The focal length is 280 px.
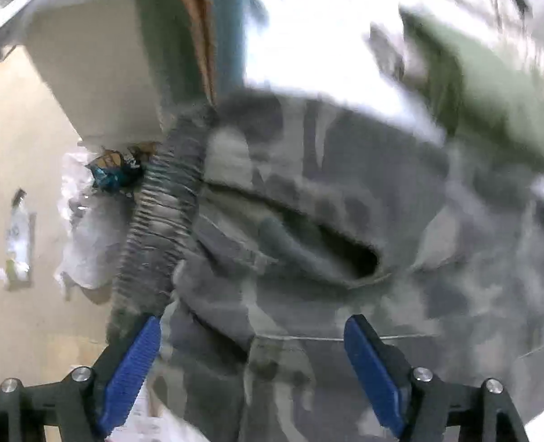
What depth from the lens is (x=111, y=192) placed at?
55.2cm

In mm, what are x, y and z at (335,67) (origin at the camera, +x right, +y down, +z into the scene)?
(73, -172, 272)

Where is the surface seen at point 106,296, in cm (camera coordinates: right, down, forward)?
(-40.8, 18.3, 58.3)

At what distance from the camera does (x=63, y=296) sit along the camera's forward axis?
56.3 cm

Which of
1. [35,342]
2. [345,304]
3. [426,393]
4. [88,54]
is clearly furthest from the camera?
[35,342]

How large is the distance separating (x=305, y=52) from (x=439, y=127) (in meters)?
0.180

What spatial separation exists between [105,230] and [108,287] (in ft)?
0.496

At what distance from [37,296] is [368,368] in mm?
841

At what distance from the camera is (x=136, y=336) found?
0.083 metres

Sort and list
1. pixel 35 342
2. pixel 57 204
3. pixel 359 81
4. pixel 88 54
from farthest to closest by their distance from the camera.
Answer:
pixel 57 204, pixel 35 342, pixel 88 54, pixel 359 81

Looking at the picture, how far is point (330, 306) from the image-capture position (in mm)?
171

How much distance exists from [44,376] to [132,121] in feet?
2.320

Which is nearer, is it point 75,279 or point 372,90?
point 372,90

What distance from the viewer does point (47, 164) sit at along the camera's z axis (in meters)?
0.720

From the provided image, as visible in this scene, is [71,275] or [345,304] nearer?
[345,304]

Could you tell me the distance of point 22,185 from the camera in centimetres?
68.0

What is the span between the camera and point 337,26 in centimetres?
33.1

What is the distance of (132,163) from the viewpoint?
0.523 m

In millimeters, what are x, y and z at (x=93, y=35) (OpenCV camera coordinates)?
(-300, -336, 330)

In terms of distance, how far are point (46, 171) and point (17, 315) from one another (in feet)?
1.597

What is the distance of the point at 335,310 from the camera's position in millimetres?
171

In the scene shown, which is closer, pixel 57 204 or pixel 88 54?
pixel 88 54

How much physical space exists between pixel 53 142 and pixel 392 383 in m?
1.136
